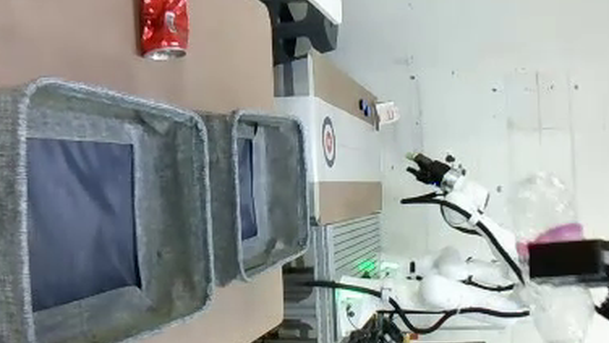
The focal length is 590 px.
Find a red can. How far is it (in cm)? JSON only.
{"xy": [161, 4], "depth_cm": 64.5}
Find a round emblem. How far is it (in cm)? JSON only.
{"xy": [329, 143], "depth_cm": 211.1}
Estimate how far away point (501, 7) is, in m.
3.284
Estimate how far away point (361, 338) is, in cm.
216.4
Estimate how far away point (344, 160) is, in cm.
225.7
